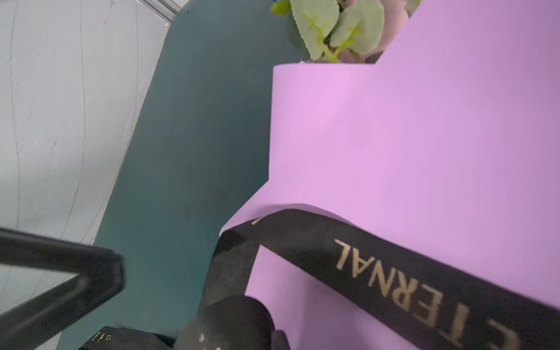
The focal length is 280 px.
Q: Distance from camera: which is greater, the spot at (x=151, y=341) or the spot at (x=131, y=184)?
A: The spot at (x=131, y=184).
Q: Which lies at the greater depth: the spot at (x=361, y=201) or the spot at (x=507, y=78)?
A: The spot at (x=361, y=201).
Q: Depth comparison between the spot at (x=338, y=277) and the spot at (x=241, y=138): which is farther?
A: The spot at (x=241, y=138).
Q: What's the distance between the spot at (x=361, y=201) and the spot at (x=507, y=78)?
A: Around 5.9 cm.
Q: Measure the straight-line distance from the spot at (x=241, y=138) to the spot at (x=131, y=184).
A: Around 28.5 cm.
